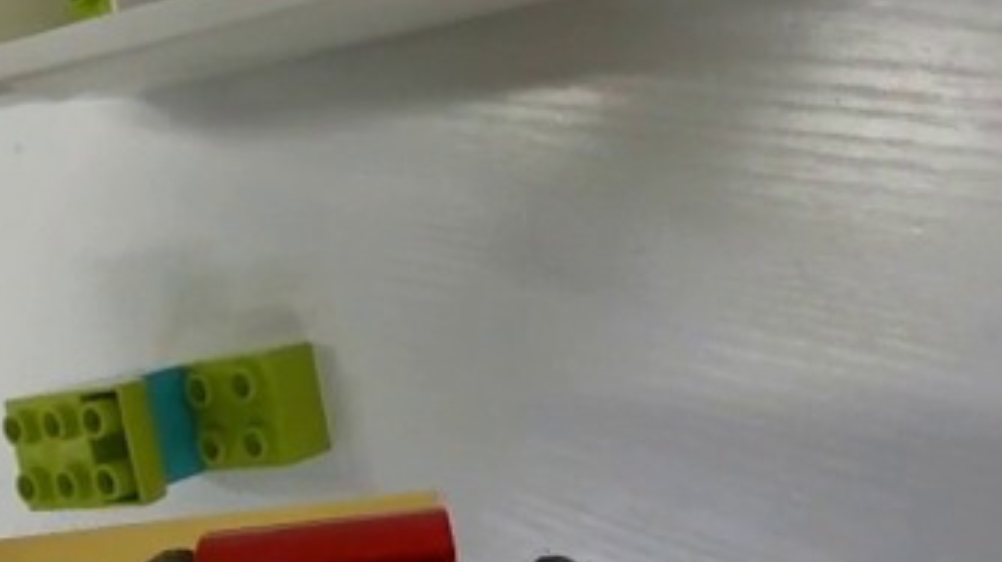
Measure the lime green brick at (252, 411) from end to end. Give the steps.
Actual size ≈ 3.5 cm
Opposite edges: (197, 422), (320, 398)
Size in the image = √((320 - 197)² + (422 - 398)²) = 125 px
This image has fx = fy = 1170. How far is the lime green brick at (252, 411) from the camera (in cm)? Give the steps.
Distance = focal length × actual size / size in the image = 1170 × 3.5 / 125 = 32.8 cm
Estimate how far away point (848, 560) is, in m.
0.254
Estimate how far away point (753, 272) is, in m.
0.252
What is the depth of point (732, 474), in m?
0.265
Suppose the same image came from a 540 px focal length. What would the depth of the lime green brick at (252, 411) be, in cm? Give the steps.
Distance = focal length × actual size / size in the image = 540 × 3.5 / 125 = 15.1 cm
